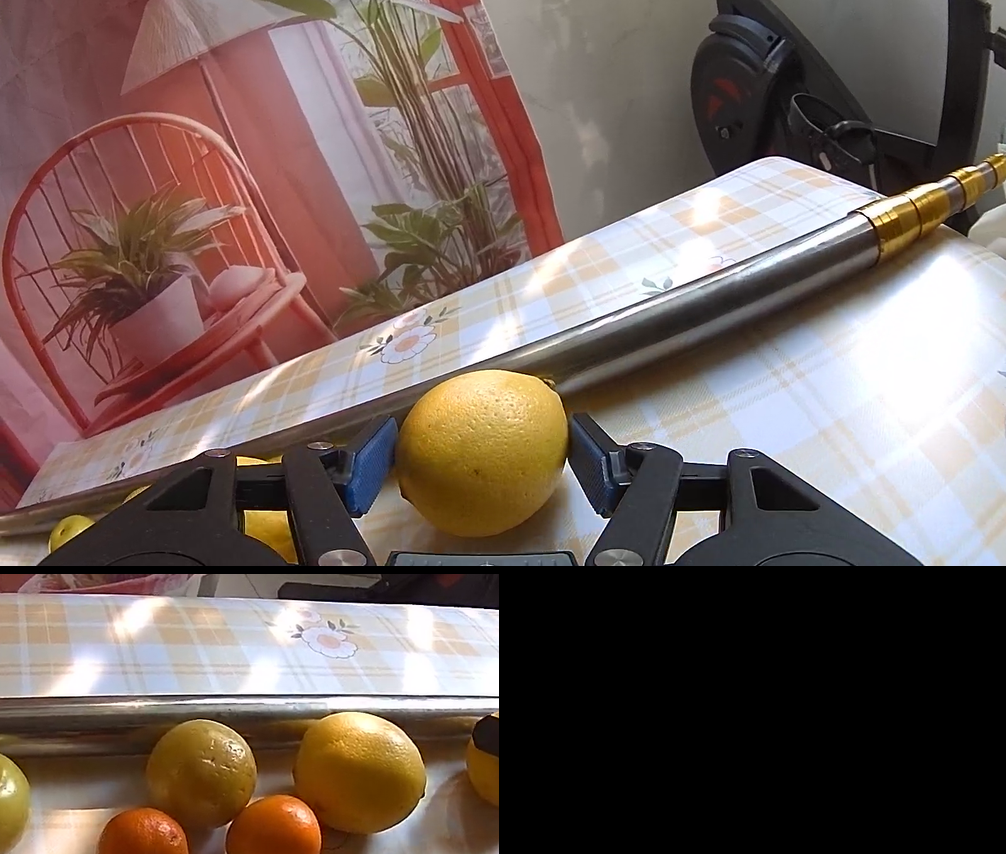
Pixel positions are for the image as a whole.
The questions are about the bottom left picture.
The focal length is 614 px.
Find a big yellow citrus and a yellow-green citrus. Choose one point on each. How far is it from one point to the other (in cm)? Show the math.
Big yellow citrus: at (359, 770), depth ≈ 24.9 cm
Yellow-green citrus: at (201, 773), depth ≈ 23.9 cm
Difference in the image plane ≈ 6.8 cm
Depth difference = 24.9 - 23.9 = 1.0 cm
Straight-line distance = √(difference in the image plane² + depth difference²) = √(6.8² + 1.0²) = 6.9 cm
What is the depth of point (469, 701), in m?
0.327
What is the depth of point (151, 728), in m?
0.275
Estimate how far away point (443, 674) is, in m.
0.398
